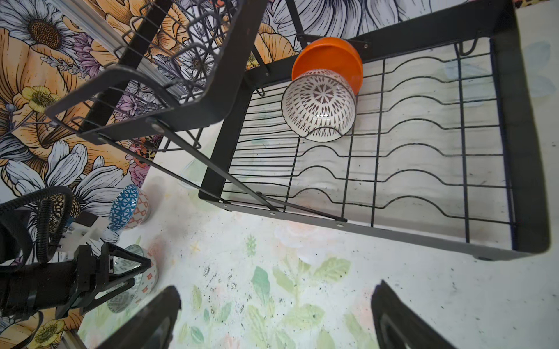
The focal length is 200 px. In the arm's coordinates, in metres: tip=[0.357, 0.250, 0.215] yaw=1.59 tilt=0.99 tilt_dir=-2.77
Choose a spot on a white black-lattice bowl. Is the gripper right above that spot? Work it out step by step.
White black-lattice bowl: at (319, 107)
Going straight down, the gripper lands at: (345, 286)
Gap right in the picture: about 0.004 m
Gap up in the picture: about 0.261 m
Picture right, in the arm's axes = (cos(yaw), sin(yaw)) = (cos(1.59), sin(1.59)) = (-0.019, 1.000)
Picture up, in the arm's axes = (-sin(yaw), cos(yaw)) = (-1.000, -0.019)
Move = gap right * picture right + gap up * picture up = 0.004 * (-0.019, 1.000) + 0.261 * (-1.000, -0.019) = (-0.261, -0.001) m
Goal = tip + move = (0.357, 0.250) + (-0.261, -0.001) = (0.096, 0.249) m
Distance to move = sqrt((-0.261)^2 + (-0.001)^2) = 0.261 m
Lined up (within 0.02 m)? 0.261 >= 0.02, so no
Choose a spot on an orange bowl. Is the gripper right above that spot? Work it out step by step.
Orange bowl: at (330, 53)
Going straight down, the gripper lands at: (345, 286)
Gap right in the picture: about 0.042 m, ignoring height (the point only appears left of the landing spot because of the viewpoint)
Gap up in the picture: about 0.293 m
Picture right, in the arm's axes = (cos(yaw), sin(yaw)) = (cos(1.59), sin(1.59)) = (-0.019, 1.000)
Picture up, in the arm's axes = (-sin(yaw), cos(yaw)) = (-1.000, -0.019)
Move = gap right * picture right + gap up * picture up = 0.042 * (-0.019, 1.000) + 0.293 * (-1.000, -0.019) = (-0.294, 0.036) m
Goal = tip + move = (0.357, 0.250) + (-0.294, 0.036) = (0.063, 0.286) m
Distance to move = sqrt((-0.294)^2 + 0.036^2) = 0.296 m
Lined up (within 0.02 m)? 0.296 >= 0.02, so no
